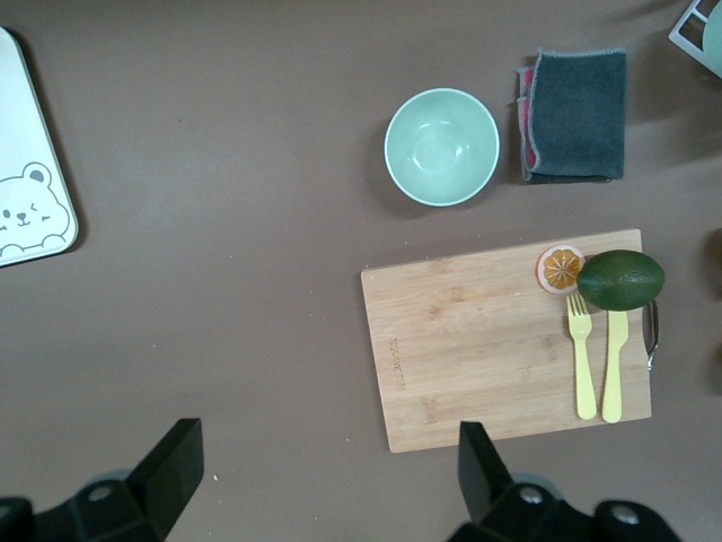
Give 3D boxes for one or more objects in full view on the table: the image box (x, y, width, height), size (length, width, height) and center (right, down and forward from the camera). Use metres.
1. dark teal folded cloth: [519, 50, 107, 133]; [0.139, 0.116, 0.040]; [0.234, -0.170, 0.475] m
2. mint green bowl: [385, 88, 115, 119]; [0.117, 0.116, 0.049]; [0.086, -0.133, 0.483] m

